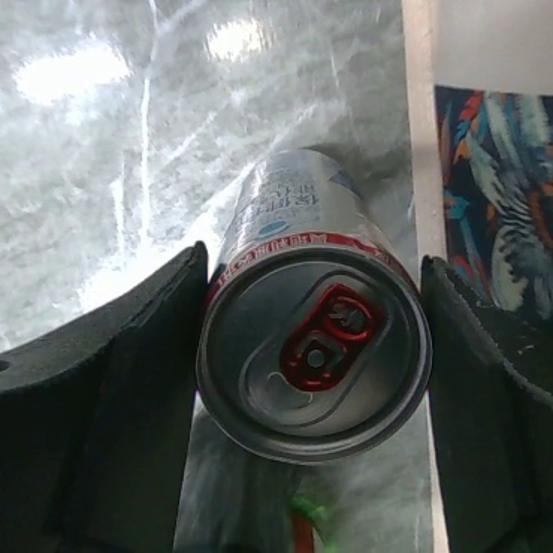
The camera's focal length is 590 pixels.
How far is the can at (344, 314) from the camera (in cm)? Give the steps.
True size ~ 4.7 cm
Edges: (210, 288), (427, 331)
Size in the image = sqrt((427 - 210)**2 + (331 - 288)**2) = 221 px
Depth = focal length * true size / size in the image = 590 * 4.7 / 221 = 12.5 cm
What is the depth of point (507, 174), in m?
0.169
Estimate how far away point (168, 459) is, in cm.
10.8
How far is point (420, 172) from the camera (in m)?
0.279
